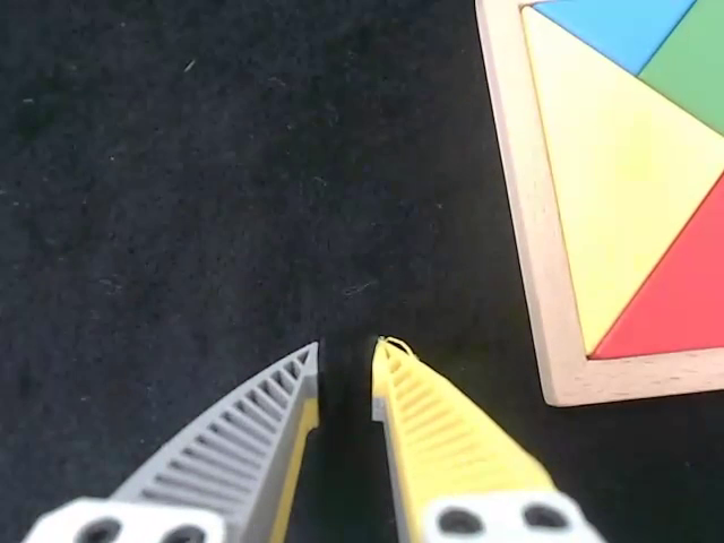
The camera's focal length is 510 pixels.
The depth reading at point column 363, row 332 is 139 millimetres.
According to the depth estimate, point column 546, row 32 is 148 millimetres from the camera.
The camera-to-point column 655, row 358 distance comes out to 135 millimetres.
